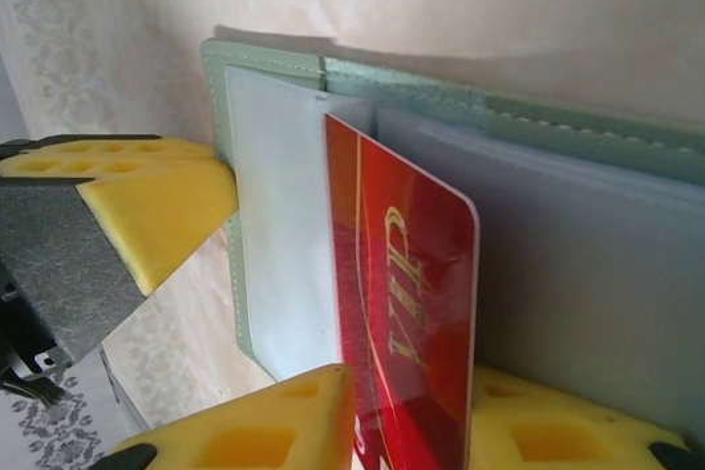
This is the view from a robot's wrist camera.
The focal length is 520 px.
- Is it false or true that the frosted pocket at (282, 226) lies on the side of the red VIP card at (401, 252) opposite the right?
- True.
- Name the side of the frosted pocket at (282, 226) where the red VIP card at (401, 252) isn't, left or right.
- Left.
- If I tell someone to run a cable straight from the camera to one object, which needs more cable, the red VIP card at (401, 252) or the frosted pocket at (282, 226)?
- The frosted pocket.
